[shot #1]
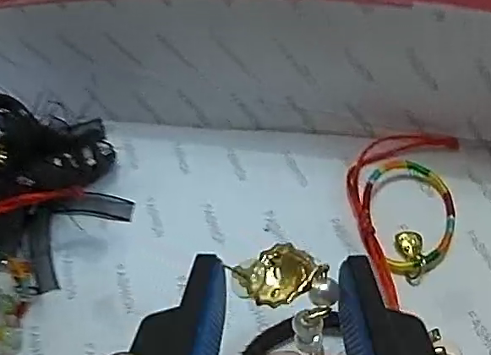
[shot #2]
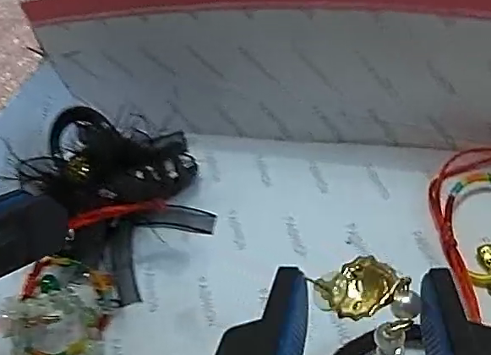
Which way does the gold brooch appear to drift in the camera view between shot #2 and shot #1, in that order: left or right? Left
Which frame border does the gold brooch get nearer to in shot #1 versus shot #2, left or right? Left
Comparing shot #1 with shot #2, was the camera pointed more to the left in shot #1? No
